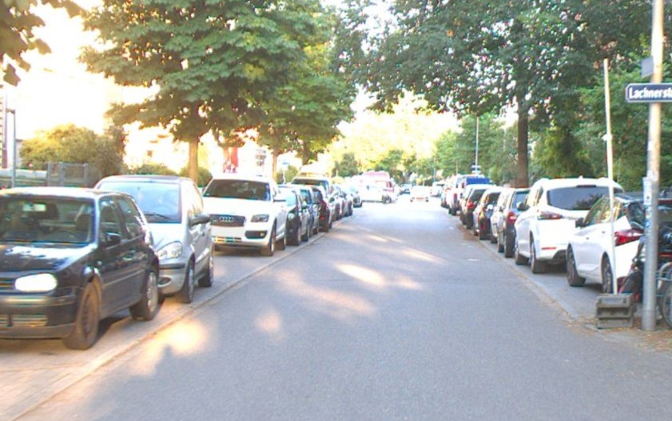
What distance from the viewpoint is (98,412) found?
30.7ft

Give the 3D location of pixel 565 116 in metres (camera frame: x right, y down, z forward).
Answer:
(6.88, -2.69, 38.25)

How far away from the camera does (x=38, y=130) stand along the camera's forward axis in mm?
49849

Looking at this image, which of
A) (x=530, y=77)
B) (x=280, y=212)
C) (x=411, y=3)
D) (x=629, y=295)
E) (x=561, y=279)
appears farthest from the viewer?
(x=411, y=3)

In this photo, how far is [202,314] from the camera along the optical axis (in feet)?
52.7

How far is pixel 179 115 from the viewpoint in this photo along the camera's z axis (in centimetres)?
3178

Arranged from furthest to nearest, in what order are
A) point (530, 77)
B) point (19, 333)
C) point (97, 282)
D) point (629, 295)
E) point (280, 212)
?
point (530, 77) → point (280, 212) → point (629, 295) → point (97, 282) → point (19, 333)

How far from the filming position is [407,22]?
4192 cm

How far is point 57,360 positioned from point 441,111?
34.5m

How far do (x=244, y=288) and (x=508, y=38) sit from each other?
67.2 ft

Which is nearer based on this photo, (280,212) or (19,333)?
(19,333)

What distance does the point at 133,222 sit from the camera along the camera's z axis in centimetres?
1435

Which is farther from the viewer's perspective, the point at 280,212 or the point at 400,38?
the point at 400,38

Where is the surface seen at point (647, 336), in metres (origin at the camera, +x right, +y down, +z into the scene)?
(3.38, 1.31, 13.80)

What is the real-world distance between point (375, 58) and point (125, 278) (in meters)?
28.4

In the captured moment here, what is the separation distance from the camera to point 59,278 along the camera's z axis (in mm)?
12164

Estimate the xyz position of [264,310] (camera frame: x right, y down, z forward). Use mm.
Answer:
(-884, 1195, 16496)

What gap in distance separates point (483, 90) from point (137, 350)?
94.8 ft

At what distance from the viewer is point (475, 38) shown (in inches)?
1605

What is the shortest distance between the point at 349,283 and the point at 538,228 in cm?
457

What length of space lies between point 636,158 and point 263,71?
932 centimetres

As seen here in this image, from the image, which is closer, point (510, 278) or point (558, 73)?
point (510, 278)

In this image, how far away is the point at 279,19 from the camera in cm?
3126
